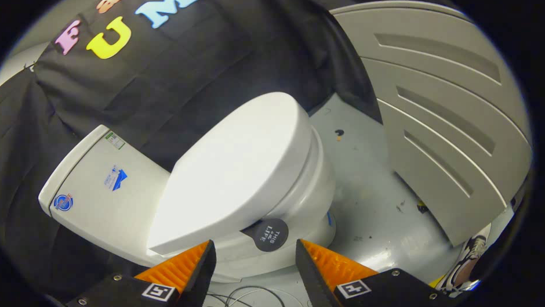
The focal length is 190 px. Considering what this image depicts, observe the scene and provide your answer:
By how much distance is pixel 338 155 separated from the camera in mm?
715

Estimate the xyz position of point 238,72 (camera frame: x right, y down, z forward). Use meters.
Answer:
(-0.176, -0.504, 0.926)

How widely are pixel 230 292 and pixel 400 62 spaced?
2.646ft

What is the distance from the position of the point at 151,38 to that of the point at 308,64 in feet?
3.07

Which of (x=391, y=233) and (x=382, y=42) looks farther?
(x=391, y=233)

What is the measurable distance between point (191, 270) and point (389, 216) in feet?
1.81

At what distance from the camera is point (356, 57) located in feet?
2.55

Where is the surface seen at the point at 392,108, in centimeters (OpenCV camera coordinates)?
(26.4, -11.5, 34.6)

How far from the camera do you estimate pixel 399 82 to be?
0.855ft

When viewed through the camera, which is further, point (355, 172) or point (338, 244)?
point (355, 172)

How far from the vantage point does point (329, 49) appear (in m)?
0.86

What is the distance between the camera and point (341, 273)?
8.2 centimetres

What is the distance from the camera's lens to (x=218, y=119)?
1.02m

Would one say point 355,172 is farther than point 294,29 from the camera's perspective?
No

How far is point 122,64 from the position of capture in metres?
0.73

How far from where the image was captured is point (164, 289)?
0.172 feet

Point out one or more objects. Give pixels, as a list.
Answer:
- closed toilet lid (235, 171)

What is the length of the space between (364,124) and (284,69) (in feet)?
1.83
